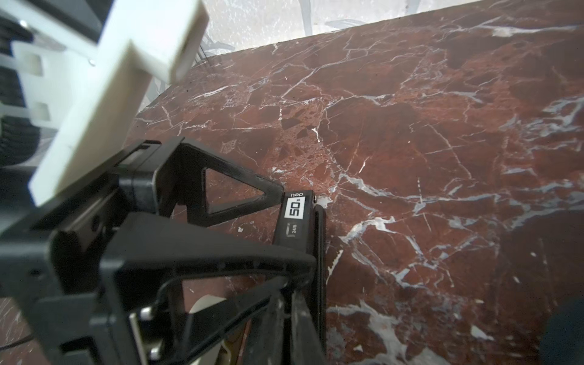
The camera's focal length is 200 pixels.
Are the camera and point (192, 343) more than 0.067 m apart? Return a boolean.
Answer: True
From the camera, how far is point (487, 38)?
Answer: 24.3 cm.
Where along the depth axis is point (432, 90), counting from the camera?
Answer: 22.3 cm.
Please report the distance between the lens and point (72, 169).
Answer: 7.8 cm.
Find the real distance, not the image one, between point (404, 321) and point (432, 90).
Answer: 21.9 cm.
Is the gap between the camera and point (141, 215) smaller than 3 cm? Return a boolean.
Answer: False
